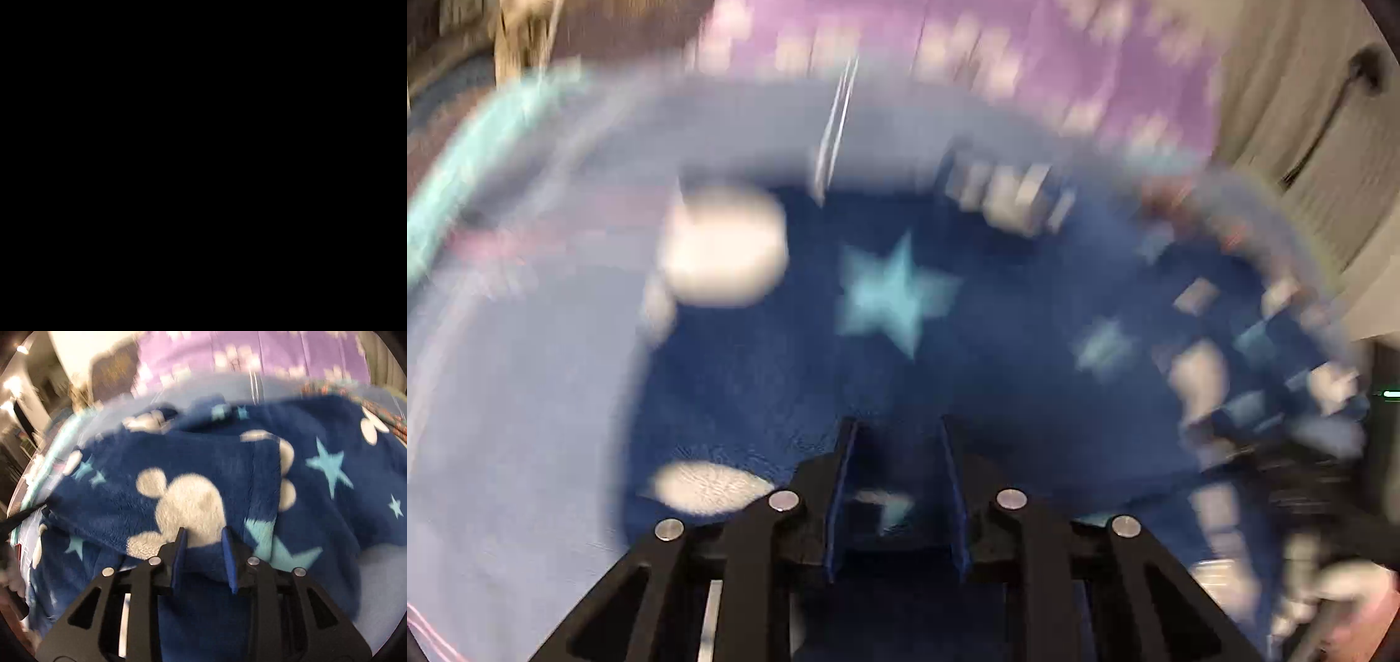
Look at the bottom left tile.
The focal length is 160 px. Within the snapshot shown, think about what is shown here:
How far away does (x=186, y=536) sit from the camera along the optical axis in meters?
0.105

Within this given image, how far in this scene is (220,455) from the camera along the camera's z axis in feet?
0.403

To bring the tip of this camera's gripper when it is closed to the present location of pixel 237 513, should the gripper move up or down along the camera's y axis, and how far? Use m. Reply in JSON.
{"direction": "up", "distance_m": 0.022}

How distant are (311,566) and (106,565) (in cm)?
15.2

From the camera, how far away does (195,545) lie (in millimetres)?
102

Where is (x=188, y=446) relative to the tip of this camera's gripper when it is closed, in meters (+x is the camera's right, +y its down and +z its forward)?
(-0.015, -0.077, 0.003)

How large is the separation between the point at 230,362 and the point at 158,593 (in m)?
0.861

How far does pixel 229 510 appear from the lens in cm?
10.7

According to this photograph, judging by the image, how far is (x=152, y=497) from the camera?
0.118 meters

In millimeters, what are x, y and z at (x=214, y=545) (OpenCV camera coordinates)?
(7, 35, 100)

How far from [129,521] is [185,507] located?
4.6cm

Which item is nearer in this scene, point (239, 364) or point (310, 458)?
point (310, 458)

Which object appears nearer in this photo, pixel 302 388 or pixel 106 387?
pixel 302 388

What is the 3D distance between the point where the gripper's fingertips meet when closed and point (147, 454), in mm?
90

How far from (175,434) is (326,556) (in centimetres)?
16.2

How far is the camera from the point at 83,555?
110 millimetres

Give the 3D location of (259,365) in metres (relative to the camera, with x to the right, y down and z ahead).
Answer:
(0.266, -0.607, 0.527)

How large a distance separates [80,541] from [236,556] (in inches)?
5.86

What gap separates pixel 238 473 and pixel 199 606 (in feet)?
0.314

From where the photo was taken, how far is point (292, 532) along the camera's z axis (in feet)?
0.309

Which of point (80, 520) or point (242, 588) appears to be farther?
point (80, 520)

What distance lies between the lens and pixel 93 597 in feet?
0.154

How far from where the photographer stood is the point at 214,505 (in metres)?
0.110

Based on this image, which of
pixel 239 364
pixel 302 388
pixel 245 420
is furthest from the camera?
pixel 239 364

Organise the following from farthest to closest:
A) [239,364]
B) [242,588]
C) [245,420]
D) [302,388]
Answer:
[239,364] → [302,388] → [245,420] → [242,588]

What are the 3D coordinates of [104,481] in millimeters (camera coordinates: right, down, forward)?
(-99, -11, 133)

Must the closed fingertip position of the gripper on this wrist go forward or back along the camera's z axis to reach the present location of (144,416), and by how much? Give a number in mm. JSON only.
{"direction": "forward", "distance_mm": 88}
